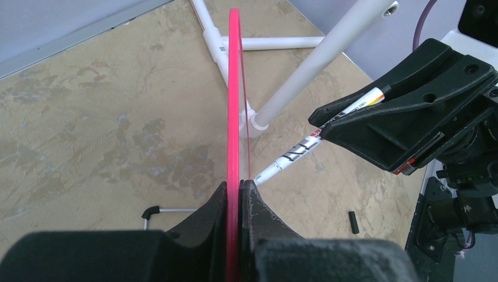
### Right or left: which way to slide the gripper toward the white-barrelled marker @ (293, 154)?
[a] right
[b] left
a

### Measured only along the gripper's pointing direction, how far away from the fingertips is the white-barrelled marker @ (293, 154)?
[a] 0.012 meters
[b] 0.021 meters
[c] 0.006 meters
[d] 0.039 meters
d

